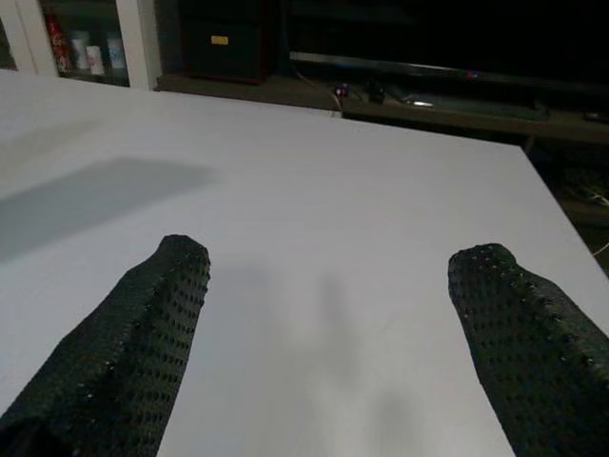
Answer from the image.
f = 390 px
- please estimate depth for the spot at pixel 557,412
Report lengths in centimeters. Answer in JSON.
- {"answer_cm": 6.4}
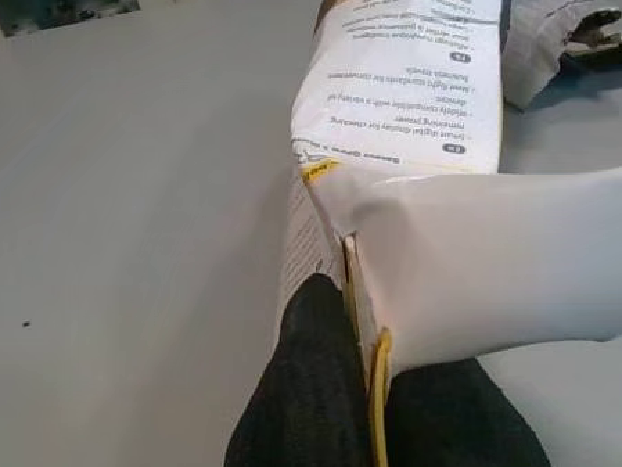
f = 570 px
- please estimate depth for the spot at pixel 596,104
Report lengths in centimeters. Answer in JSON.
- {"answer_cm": 27.2}
